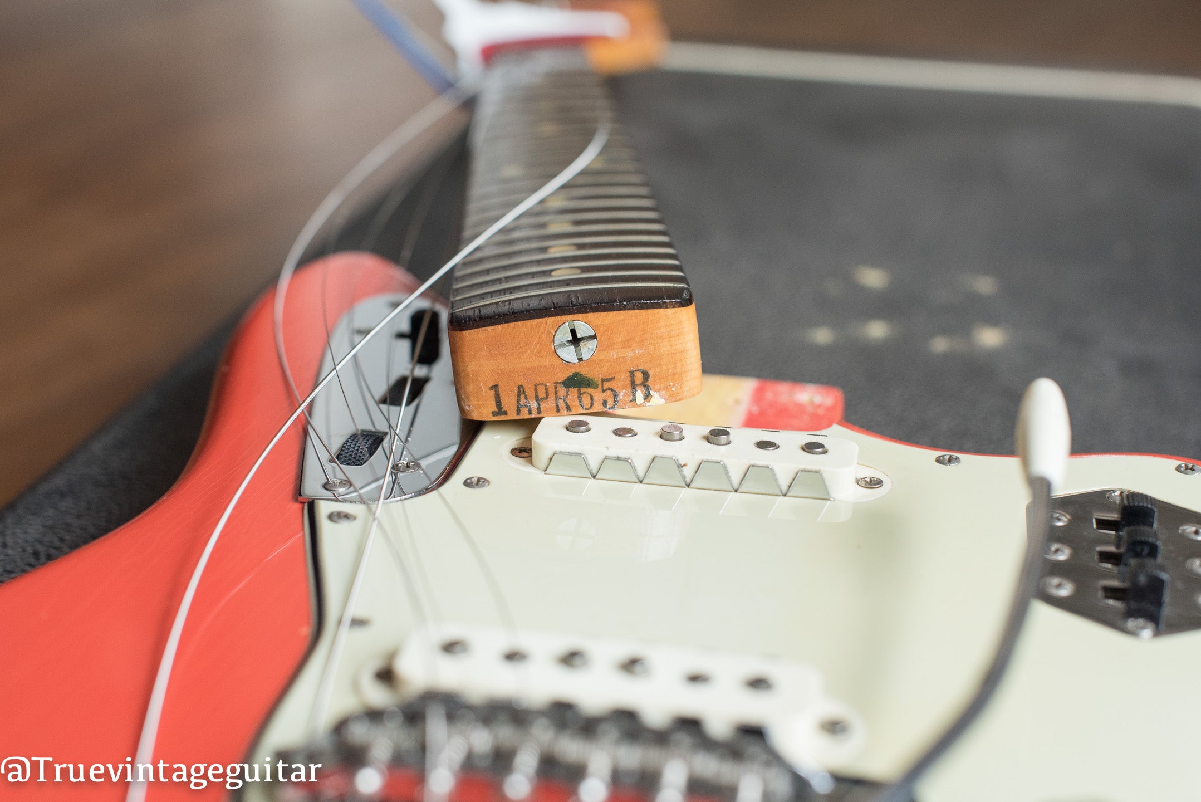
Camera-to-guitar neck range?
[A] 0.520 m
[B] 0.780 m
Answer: A
